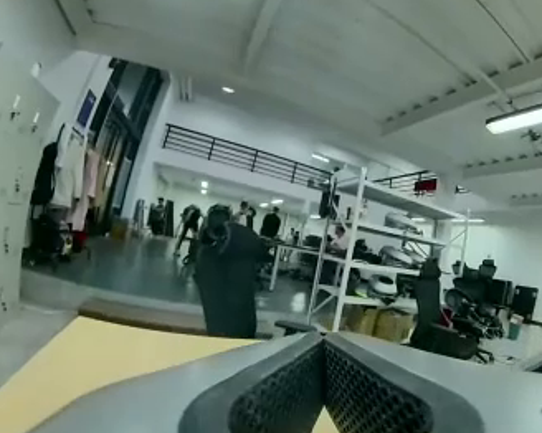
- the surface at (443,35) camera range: 133cm.
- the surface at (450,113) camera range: 198cm.
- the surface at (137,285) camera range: 285cm.
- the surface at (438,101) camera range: 205cm.
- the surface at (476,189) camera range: 361cm.
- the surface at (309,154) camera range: 556cm.
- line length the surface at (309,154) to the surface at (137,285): 428cm.
